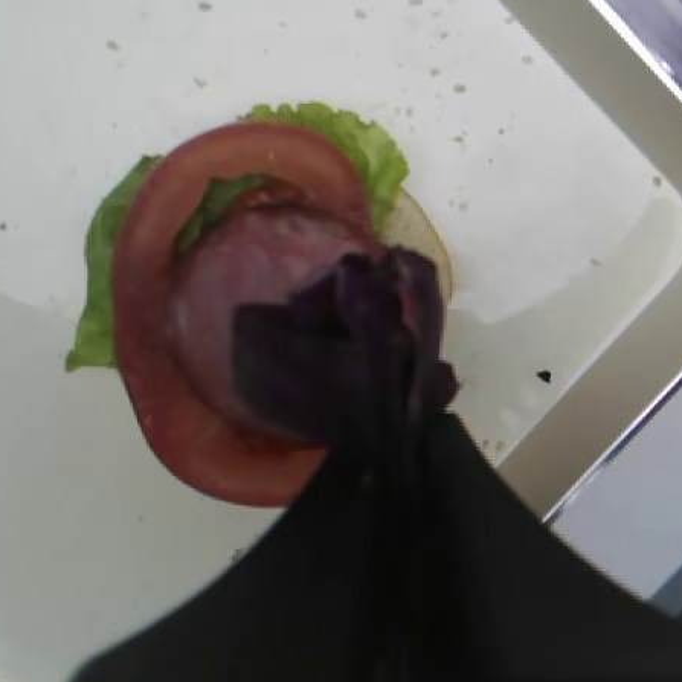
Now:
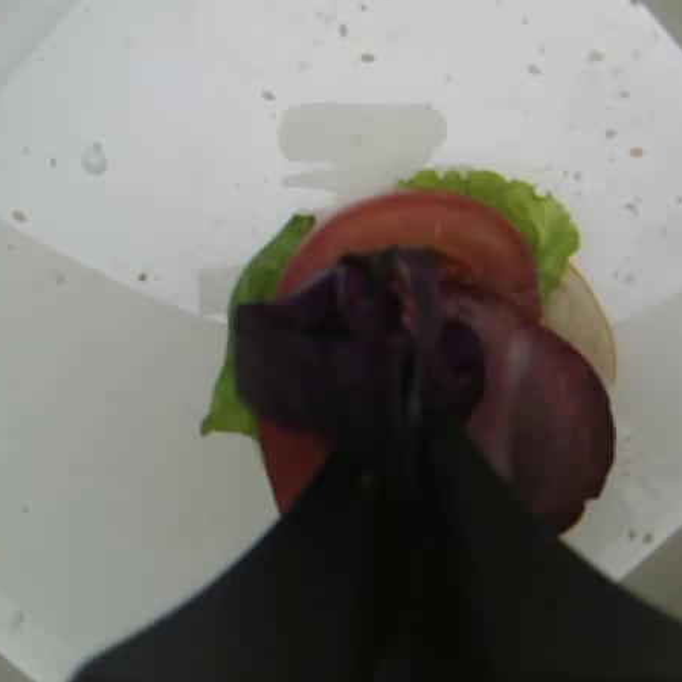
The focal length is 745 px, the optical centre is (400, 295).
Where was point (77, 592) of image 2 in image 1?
out of view
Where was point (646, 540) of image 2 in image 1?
[498, 447]
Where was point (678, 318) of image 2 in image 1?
[510, 239]
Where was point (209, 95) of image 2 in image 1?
[53, 45]
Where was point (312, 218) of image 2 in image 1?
[158, 157]
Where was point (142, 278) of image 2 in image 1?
[2, 227]
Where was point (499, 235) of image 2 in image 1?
[329, 160]
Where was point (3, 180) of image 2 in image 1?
out of view
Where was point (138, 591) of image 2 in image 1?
[20, 533]
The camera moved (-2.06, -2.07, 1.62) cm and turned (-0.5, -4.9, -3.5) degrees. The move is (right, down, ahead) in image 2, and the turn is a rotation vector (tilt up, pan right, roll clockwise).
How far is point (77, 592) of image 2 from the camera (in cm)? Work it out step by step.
Match in image 1: out of view, so can't triangulate
Depth ≈ 20.0 cm
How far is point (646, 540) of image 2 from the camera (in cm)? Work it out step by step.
Match in image 1: (498, 447)
Lens distortion: small
Without the rotation = (498, 447) rotated by (0.5, 4.9, 3.5) degrees = (554, 450)
Parallax in x = 554 - 646 = -92 px
Pixels from centre = 554 - 400 = 154 px
Depth = (focal length · move right - pixels from centre · move ahead) / parallax = (745 · (-2.06) - 154 · 1.62) / (-92) = (-1534.7 - 249.48) / (-92) = -1784.18 / (-92) = 19.4 cm
